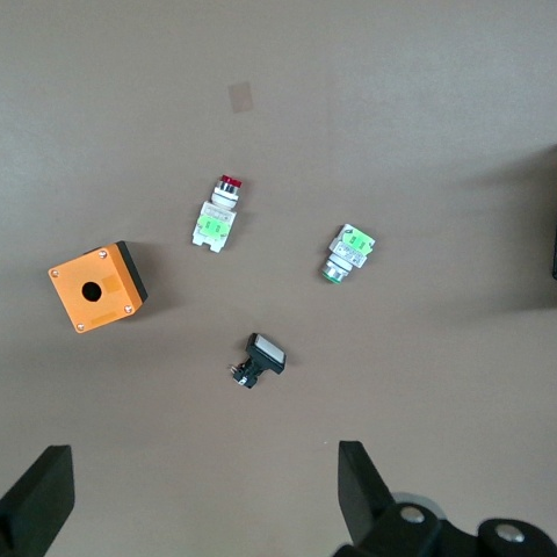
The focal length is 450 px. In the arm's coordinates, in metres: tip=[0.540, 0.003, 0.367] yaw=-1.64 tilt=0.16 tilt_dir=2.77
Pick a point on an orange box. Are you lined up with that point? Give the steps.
Orange box: at (100, 289)
Where the gripper would land: (243, 260)
Gap right in the picture ≈ -0.155 m
Gap up in the picture ≈ -0.022 m
Picture right, in the arm's axes = (cos(yaw), sin(yaw)) = (cos(-1.64), sin(-1.64)) = (-0.069, -0.998)
Picture up, in the arm's axes = (-sin(yaw), cos(yaw)) = (0.998, -0.069)
Move = gap right × picture right + gap up × picture up = -0.155 × (-0.069, -0.998) + (-0.022) × (0.998, -0.069) = (-0.011, 0.156) m
Goal = tip + move = (0.540, 0.003) + (-0.011, 0.156) = (0.529, 0.159) m
Distance to move = √((-0.011)² + 0.156²) = 0.156 m
Lined up (within 0.02 m)? 0.156 ≥ 0.02, so no
